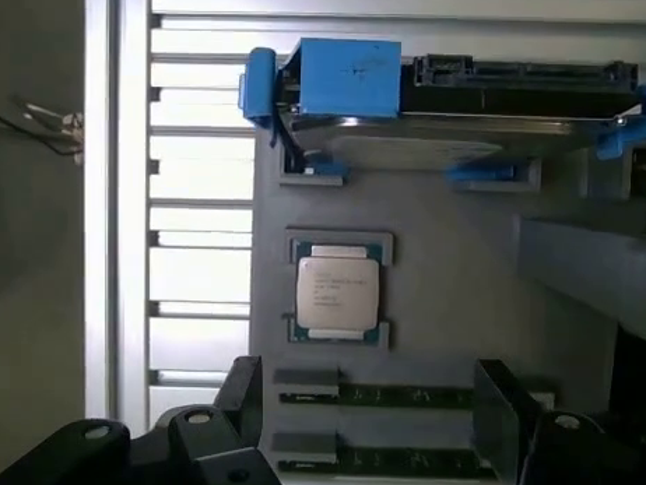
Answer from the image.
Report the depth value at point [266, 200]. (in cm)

The camera is 29.8 cm from point [266, 200].

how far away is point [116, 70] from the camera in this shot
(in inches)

Estimated at 11.9 in.

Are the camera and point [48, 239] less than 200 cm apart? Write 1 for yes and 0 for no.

1

